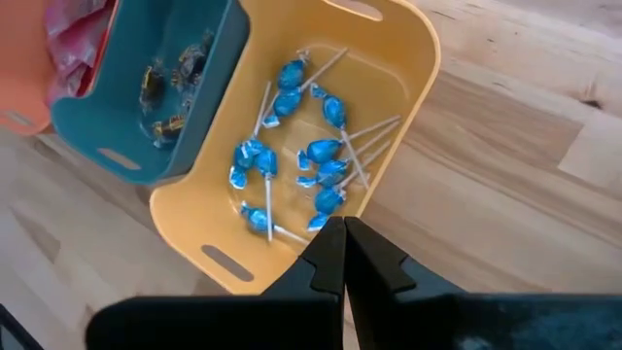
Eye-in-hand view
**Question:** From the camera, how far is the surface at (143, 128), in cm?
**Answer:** About 31.6 centimeters

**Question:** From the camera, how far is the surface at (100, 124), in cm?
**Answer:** About 28.5 centimeters

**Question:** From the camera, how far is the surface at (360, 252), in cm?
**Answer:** About 8.0 centimeters

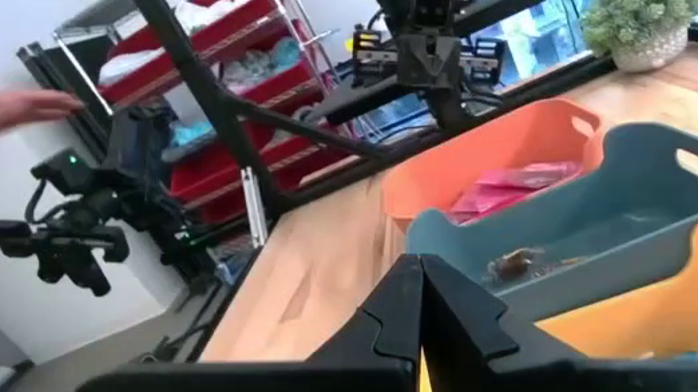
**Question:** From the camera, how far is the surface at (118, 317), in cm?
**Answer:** About 282.1 centimeters

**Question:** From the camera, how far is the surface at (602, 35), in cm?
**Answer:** About 55.0 centimeters

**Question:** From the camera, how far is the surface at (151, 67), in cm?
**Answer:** About 233.3 centimeters

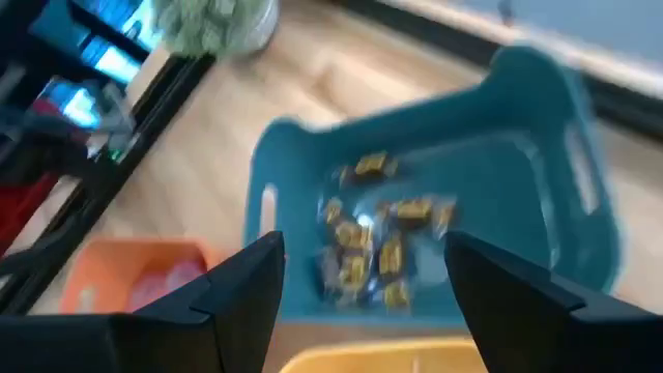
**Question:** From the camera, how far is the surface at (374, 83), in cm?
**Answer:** About 32.2 centimeters

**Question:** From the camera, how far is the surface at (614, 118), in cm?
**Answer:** About 21.3 centimeters

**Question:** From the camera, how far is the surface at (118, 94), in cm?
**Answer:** About 55.9 centimeters

